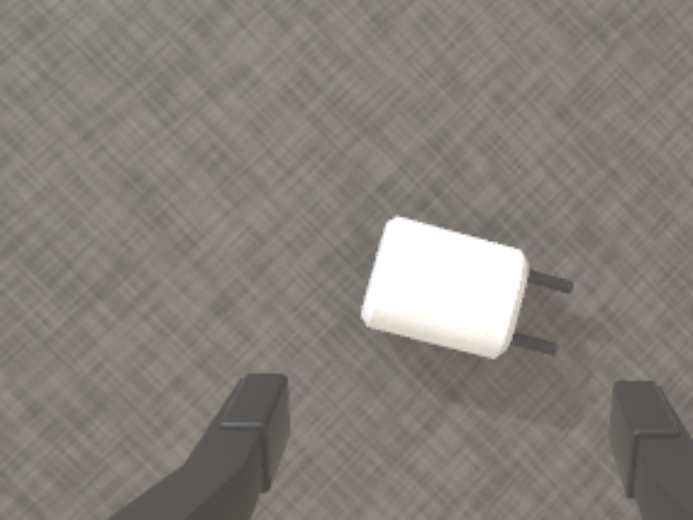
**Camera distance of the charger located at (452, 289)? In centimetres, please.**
20.1 centimetres

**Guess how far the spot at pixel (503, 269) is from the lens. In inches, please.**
7.9 inches

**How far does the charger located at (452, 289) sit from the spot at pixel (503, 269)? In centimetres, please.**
1.6 centimetres

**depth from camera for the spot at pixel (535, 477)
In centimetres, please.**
22.7 centimetres

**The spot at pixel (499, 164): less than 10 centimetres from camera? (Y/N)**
N

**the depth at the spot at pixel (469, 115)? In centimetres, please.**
21.9 centimetres

